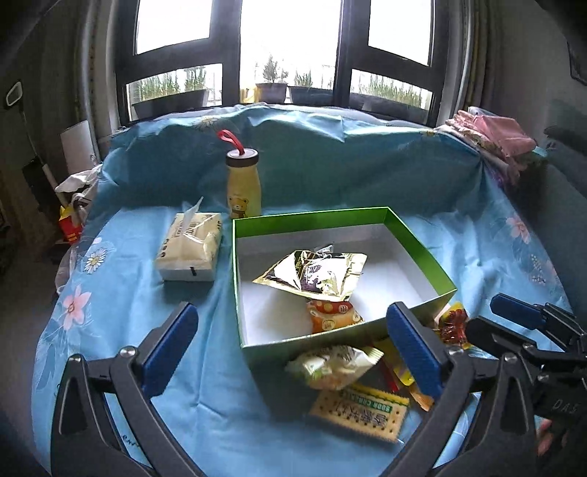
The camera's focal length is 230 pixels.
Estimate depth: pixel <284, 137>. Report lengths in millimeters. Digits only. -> 491
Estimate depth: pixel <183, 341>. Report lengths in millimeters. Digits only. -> 87
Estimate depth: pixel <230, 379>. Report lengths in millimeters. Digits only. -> 211
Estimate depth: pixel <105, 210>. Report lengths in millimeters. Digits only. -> 449
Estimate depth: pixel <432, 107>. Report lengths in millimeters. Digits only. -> 1063
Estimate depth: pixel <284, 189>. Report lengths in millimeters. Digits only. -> 511
